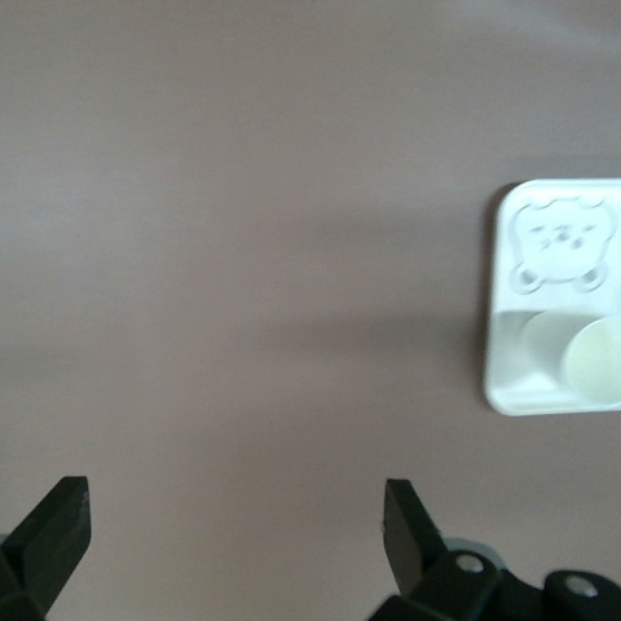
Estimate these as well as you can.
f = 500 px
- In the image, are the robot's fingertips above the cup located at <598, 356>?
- No.
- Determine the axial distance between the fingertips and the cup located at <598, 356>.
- The cup located at <598, 356>: 0.251 metres.
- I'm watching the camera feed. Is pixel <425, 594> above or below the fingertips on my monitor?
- Pixel <425, 594> appears below the fingertips in the shot.
